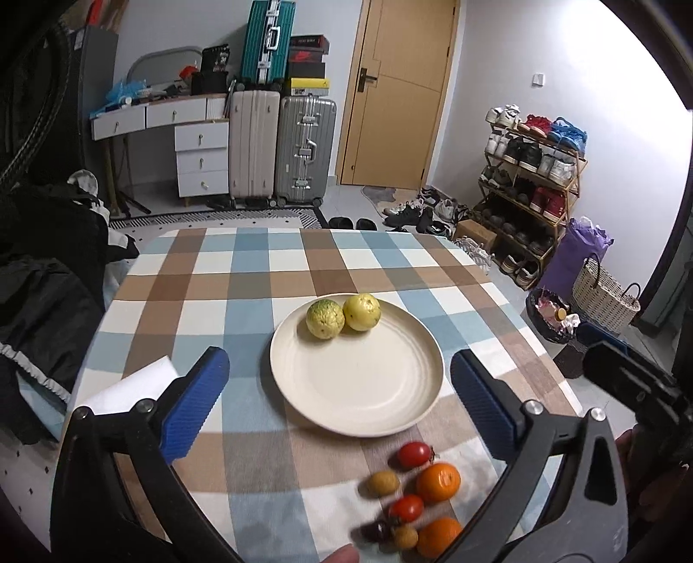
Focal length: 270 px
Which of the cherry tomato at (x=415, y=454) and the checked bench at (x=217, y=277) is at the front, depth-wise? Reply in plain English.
The cherry tomato is nearer the lens.
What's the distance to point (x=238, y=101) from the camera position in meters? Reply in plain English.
Approximately 1.218 m.
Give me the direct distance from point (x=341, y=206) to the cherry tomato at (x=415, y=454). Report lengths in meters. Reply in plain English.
Somewhere around 1.768 m.
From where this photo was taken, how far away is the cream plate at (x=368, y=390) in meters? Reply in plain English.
0.266 m or so.
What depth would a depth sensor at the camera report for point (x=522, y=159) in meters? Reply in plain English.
Roughly 1.140 m from the viewpoint.
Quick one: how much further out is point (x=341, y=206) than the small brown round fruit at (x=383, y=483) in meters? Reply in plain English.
by 1.677 m
